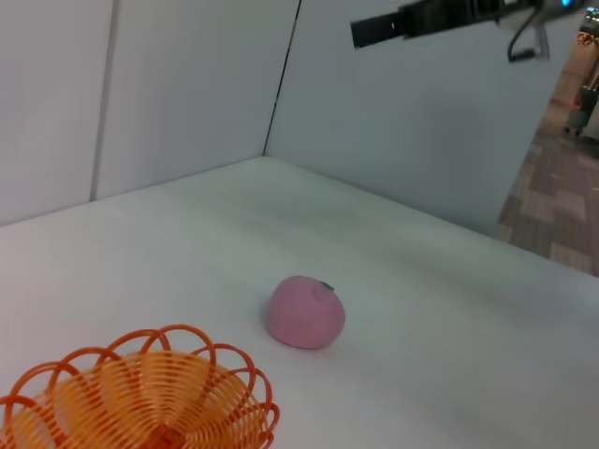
Operator: For the point at (541,172) and the point at (319,74), how much farther from the camera is the first? (in cm) A rough figure will do. Reply in plain English.
Robot: The point at (541,172) sits 281 cm further back.
Operator: How far is the point at (431,65) from me, looking through this camera? (in cm) A rough figure will do. Reply in plain English.
Robot: The point at (431,65) sits about 79 cm away.
Operator: The point at (460,83) to the point at (541,172), how far? (in cm) A rough figure will do. Reply in plain English.
Robot: About 319 cm, straight-line.
Operator: What's nearer the camera in this picture, the point at (131,361) or the point at (253,116)? Reply in plain English.
Robot: The nearer one is the point at (131,361).
